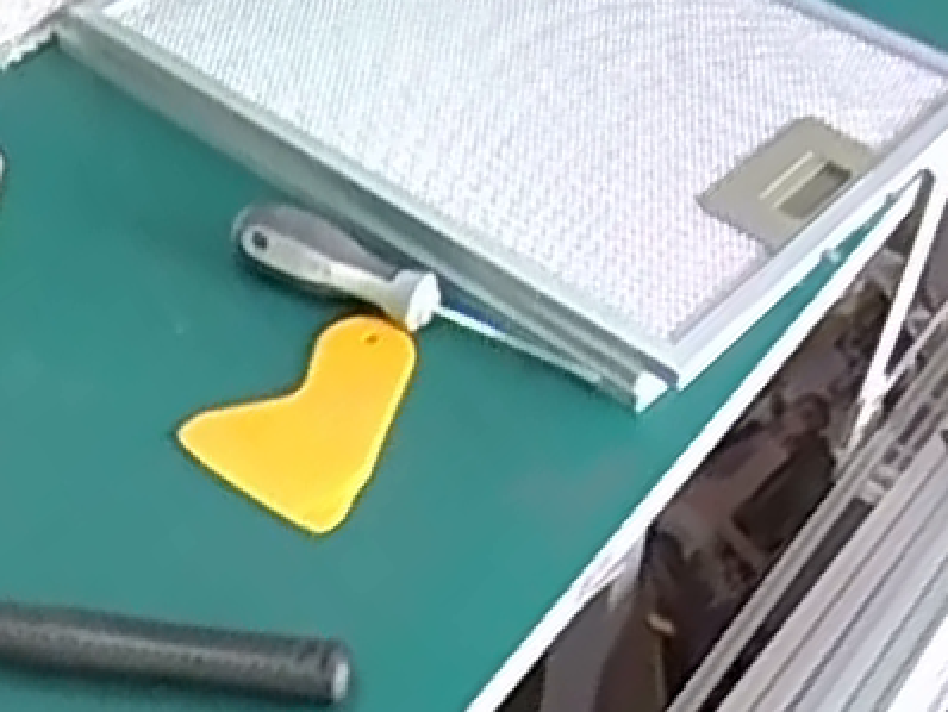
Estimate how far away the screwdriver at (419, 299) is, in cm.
68.2
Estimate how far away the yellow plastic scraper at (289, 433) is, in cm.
65.8
